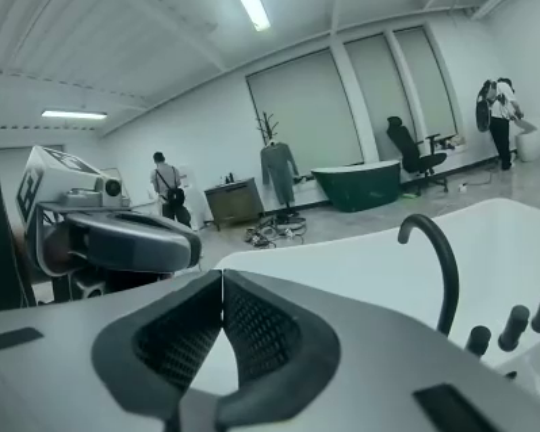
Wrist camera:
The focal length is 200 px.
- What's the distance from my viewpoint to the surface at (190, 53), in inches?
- 85.1in
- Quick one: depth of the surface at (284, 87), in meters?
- 2.973m
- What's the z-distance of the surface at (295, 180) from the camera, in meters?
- 3.431m
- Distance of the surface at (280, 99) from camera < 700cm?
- Yes
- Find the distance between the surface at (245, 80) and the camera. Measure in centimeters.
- 294.3cm
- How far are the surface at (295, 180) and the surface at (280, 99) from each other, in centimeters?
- 139.0cm
